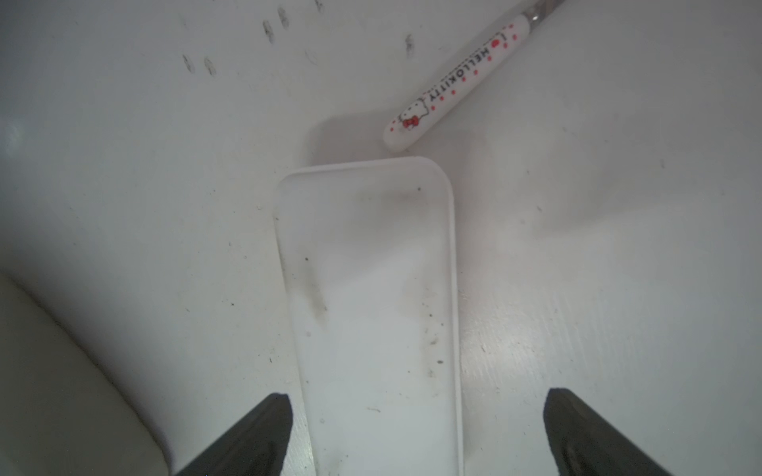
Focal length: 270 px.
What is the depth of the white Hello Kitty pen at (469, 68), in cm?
13.5
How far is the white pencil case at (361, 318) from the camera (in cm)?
14.6
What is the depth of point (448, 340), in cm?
13.7
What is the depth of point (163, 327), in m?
0.202
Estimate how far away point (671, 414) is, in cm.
16.0
